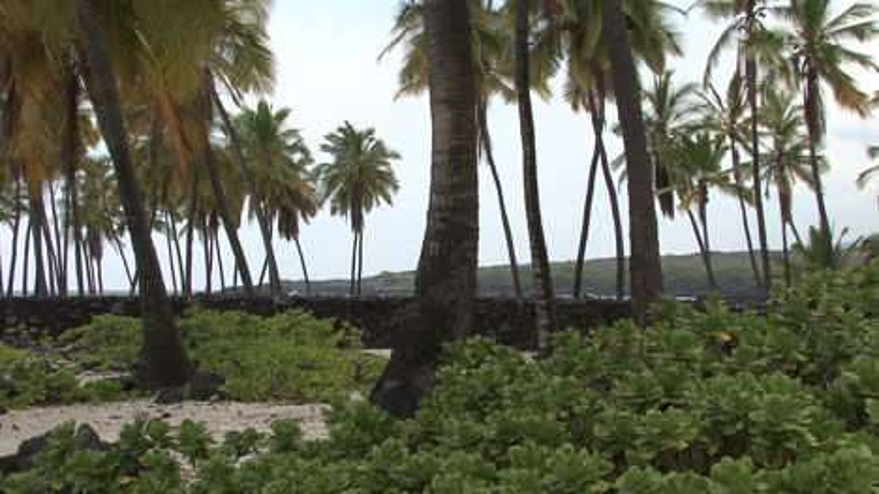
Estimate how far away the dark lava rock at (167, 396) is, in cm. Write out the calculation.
Edge pixels: (154, 398), (184, 395)
True span ≈ 35.1 cm
Apparent span = sqrt((184 - 154)^2 + (398 - 395)^2) = 30 px
Focal length ≈ 840 px
Distance = focal length * true span / apparent span = 840 * 35.1 / 30 = 982.8 cm
